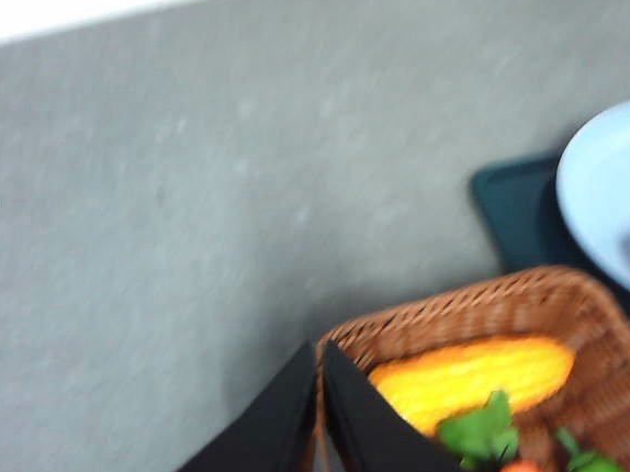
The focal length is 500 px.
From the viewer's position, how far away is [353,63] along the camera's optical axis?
0.55 metres

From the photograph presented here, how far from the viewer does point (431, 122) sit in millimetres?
493

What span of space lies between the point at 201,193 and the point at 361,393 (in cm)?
39.2

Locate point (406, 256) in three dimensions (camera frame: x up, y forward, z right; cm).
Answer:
(-1.7, 41.6, 7.7)

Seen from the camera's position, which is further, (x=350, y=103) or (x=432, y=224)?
(x=350, y=103)

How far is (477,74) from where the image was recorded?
0.52m

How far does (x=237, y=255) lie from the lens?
428mm

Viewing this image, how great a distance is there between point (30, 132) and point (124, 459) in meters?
0.36

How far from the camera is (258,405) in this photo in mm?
94

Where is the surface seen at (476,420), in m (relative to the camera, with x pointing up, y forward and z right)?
(-0.107, 0.289, 0.094)

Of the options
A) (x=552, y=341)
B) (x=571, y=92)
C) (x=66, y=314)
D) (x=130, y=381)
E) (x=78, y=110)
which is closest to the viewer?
(x=552, y=341)

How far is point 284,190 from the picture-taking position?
0.46 metres

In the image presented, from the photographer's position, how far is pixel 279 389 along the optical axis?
0.10m

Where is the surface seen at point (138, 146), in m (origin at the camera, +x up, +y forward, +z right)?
(0.090, 0.504, -0.176)

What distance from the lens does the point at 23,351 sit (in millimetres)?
395

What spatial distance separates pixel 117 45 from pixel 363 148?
1.078ft

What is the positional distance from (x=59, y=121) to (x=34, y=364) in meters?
0.27

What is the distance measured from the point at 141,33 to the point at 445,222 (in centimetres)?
42.8

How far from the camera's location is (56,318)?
1.338 ft

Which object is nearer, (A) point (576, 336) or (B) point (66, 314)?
(A) point (576, 336)

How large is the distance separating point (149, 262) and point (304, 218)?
0.452ft

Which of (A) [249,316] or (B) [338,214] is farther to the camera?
(B) [338,214]

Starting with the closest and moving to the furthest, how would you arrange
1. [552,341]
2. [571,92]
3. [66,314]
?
[552,341] → [66,314] → [571,92]
